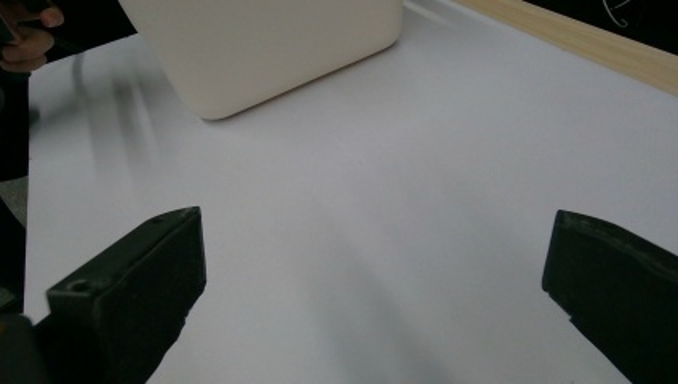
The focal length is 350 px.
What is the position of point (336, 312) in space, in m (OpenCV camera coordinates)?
(-0.001, 0.071, 0.205)

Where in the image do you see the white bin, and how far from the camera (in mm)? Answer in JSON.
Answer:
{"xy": [264, 48], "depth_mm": 304}

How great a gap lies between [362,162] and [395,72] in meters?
0.13

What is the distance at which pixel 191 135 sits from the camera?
0.34m

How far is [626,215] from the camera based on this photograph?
21.8cm

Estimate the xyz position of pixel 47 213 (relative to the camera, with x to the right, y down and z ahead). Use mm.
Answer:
(-249, 19, 294)

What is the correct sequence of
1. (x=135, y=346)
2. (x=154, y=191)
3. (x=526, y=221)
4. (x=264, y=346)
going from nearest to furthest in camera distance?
(x=135, y=346), (x=264, y=346), (x=526, y=221), (x=154, y=191)

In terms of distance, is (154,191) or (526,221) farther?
(154,191)

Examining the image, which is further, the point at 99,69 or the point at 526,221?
the point at 99,69

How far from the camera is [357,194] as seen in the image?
26.0 centimetres

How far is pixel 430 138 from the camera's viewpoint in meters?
0.29

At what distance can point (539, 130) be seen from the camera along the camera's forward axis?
0.904ft

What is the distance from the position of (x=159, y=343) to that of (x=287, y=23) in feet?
0.95

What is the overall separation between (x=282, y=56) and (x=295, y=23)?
0.102 feet

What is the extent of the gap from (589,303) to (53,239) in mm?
346

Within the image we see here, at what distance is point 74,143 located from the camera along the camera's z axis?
1.159 feet

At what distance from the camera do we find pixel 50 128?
375mm

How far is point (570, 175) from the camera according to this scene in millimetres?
244
